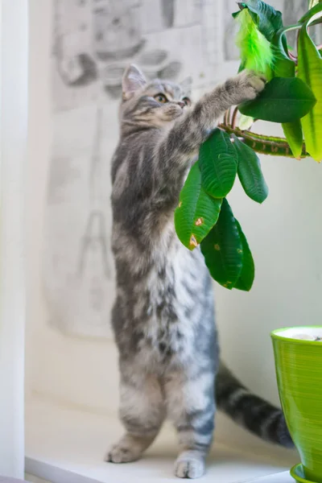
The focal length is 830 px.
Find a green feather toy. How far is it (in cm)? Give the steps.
Position in the image: (253, 47)
Edge pixels: (240, 11), (267, 80)
Size in the image = √((267 − 240)² + (80 − 11)²) = 74 px
Physical size ≈ 7.7 cm
Depth = focal length × physical size ÷ size in the image = 830 × 7.7 ÷ 74 = 86.4 cm
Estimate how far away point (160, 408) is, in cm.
108.5
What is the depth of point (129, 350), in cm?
110.5
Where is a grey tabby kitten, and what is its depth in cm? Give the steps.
Position in the image: (171, 281)
Edge pixels: (155, 81), (184, 477)
Size in the image = √((184 − 155)² + (477 − 81)²) = 397 px
Physical size ≈ 51.8 cm
Depth = focal length × physical size ÷ size in the image = 830 × 51.8 ÷ 397 = 108.3 cm
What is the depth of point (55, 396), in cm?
129.2
